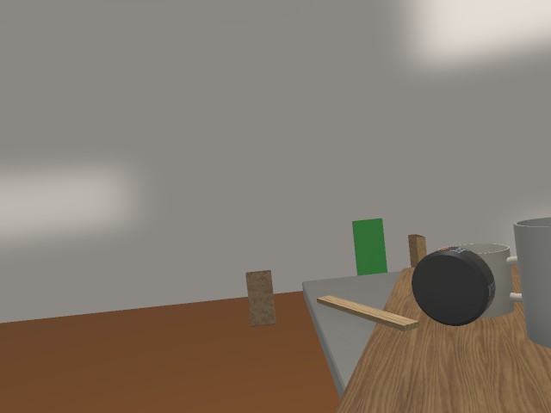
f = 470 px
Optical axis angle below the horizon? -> 2 degrees.
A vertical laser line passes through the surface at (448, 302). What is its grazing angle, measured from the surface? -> 0 degrees.
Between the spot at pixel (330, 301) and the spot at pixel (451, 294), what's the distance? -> 7.6 in.
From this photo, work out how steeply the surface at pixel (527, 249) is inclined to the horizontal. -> 88 degrees.
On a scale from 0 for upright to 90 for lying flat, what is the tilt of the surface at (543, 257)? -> 1 degree.
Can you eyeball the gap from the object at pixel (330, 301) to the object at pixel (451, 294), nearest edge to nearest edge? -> 0.6 in.
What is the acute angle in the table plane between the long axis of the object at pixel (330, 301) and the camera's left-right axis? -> 65 degrees.
